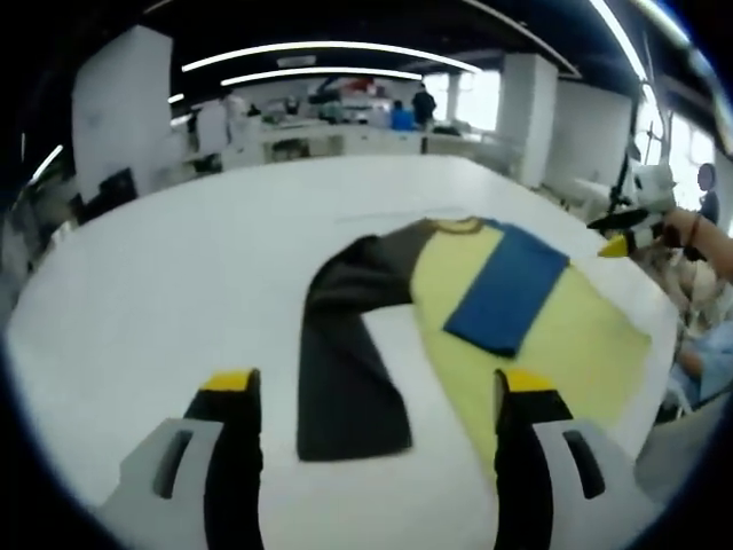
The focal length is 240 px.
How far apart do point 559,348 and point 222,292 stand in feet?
1.40

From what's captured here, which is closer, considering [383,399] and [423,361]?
[383,399]

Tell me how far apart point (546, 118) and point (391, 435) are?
5118 mm

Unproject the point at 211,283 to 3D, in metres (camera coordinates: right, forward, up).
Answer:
(-0.230, 0.286, -0.020)

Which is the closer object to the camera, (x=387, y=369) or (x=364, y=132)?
(x=387, y=369)

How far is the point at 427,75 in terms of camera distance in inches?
183.04

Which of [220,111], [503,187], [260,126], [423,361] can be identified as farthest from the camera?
[260,126]

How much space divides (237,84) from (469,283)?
6645mm

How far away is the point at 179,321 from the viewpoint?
226 mm

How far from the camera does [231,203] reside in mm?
515

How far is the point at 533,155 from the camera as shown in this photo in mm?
3357

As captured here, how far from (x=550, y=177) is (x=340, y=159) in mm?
4808

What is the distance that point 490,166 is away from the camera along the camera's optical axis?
2.50 m

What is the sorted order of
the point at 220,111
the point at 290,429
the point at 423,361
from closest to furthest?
the point at 290,429, the point at 423,361, the point at 220,111

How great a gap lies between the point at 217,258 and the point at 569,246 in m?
0.71

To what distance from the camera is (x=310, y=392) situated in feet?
0.60

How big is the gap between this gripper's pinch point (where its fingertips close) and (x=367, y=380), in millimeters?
86

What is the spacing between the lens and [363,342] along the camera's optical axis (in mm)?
230

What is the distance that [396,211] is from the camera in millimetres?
485

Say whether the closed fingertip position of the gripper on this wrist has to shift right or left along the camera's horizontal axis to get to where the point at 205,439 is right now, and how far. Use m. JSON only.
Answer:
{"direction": "left", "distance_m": 0.052}

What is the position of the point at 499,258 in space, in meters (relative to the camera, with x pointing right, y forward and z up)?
(0.199, 0.354, 0.018)

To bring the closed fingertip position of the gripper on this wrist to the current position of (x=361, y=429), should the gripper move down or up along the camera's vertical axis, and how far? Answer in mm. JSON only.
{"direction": "down", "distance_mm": 74}

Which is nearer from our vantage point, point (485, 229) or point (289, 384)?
point (289, 384)

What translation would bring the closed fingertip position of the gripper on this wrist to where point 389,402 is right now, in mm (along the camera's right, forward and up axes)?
(15, 56, -60)

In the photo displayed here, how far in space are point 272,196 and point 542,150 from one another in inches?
189.26

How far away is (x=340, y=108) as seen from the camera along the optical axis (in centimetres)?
455.0

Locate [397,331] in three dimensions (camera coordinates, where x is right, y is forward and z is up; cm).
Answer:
(2.3, 24.5, -6.4)
